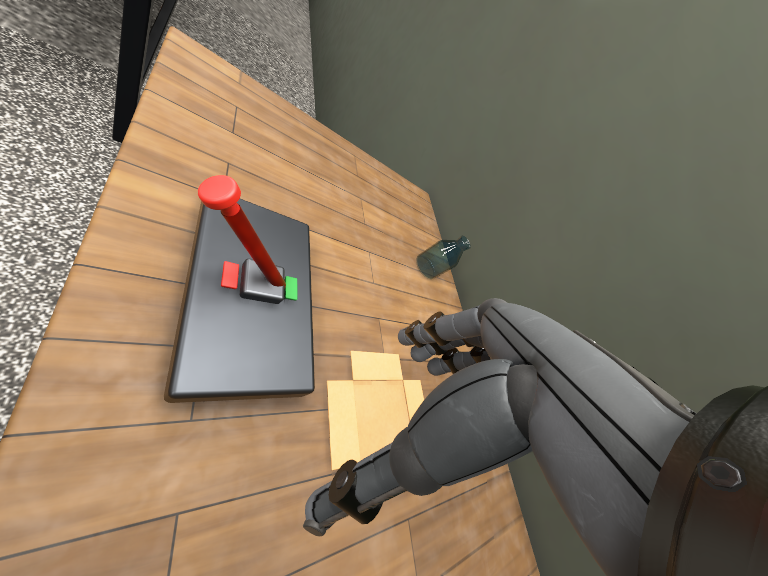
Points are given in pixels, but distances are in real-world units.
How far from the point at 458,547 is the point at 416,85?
5.466 ft

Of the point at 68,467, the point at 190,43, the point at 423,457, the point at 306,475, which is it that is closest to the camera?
the point at 423,457

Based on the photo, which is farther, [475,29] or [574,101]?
[475,29]

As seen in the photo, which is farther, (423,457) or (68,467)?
(68,467)

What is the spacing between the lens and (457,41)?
1200 mm

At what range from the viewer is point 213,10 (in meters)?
2.005

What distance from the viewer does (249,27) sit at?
2.219 meters

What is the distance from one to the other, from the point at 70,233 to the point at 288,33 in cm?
272.6

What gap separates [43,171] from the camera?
0.977 m

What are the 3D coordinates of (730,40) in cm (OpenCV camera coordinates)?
(70.5, -50.4, 57.7)

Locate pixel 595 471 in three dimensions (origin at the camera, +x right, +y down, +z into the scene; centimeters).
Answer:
(3.7, 3.2, 5.0)

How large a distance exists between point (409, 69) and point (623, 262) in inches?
54.06

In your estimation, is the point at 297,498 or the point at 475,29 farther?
the point at 475,29

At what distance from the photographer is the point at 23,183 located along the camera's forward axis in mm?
929

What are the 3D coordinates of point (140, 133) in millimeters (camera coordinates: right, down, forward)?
(-387, -245, 451)

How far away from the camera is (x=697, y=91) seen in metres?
0.599

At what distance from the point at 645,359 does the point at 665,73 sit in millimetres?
647

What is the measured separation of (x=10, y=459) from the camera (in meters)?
0.247

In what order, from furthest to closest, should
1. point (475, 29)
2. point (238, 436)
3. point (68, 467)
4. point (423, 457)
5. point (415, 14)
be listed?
point (415, 14), point (475, 29), point (238, 436), point (68, 467), point (423, 457)

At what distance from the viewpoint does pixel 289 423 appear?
16.27 inches

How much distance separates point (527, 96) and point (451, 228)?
462 millimetres

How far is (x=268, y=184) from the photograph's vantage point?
58.6 centimetres

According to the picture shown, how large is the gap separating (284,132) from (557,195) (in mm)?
728
